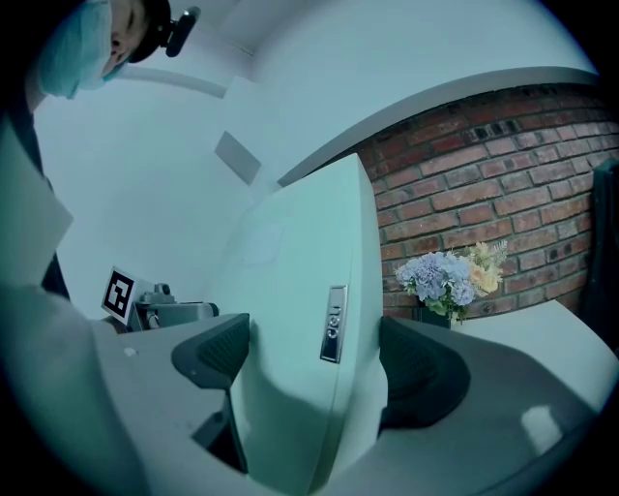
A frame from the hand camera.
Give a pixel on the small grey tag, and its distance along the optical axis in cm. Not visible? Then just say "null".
(334, 325), 6.1cm
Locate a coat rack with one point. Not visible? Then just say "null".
null
